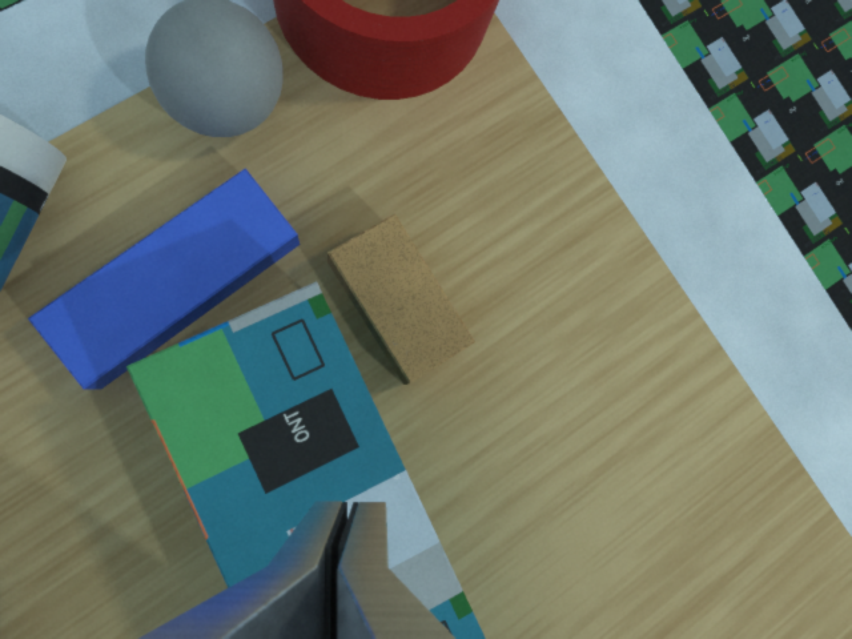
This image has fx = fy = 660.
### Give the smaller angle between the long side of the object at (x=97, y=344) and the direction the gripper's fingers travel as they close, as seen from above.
39 degrees

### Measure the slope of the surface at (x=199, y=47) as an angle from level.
10 degrees

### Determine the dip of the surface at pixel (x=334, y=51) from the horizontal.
90 degrees

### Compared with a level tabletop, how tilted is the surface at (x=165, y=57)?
38 degrees

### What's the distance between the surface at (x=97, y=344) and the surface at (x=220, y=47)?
11.3 centimetres

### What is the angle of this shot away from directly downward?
10 degrees

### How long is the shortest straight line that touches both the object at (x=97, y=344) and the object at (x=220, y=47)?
1.3 centimetres

